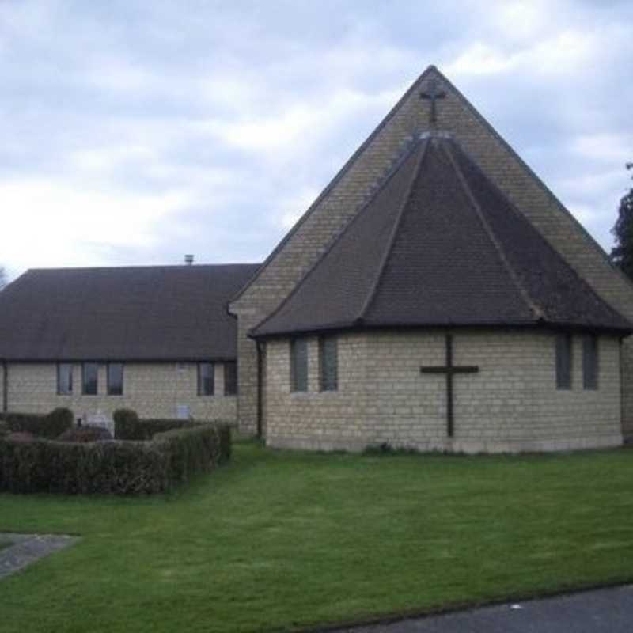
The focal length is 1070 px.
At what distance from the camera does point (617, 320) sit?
27.2 m

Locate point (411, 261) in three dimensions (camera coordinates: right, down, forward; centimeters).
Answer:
(227, -132, 2552)

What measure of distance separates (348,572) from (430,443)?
13.4 meters

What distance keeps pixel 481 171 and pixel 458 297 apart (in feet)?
22.9

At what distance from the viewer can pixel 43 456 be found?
18.1 metres

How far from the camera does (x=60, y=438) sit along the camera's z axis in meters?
24.5

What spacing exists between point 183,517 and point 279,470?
6675 mm

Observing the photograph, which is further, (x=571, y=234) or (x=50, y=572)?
(x=571, y=234)

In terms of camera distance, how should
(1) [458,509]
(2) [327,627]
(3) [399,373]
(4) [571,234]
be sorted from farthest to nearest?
(4) [571,234], (3) [399,373], (1) [458,509], (2) [327,627]

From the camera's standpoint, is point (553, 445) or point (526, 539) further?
point (553, 445)

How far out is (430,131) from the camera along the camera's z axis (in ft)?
98.7

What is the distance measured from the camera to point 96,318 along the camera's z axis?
49656mm

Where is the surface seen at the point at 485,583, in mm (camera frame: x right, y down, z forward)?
(1534, 2425, 9672)

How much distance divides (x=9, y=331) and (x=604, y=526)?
40863mm

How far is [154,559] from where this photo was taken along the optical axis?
11414mm

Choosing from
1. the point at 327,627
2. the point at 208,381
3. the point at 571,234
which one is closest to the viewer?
the point at 327,627

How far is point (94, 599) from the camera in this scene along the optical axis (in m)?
9.48

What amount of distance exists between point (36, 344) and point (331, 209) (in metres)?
22.6

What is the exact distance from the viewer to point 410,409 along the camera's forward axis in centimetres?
2372

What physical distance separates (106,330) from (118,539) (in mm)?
36638

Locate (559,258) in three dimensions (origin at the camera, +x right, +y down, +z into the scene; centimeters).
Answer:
(644, -154, 2827)

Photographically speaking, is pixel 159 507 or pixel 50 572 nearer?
pixel 50 572

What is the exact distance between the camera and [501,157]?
30594 mm
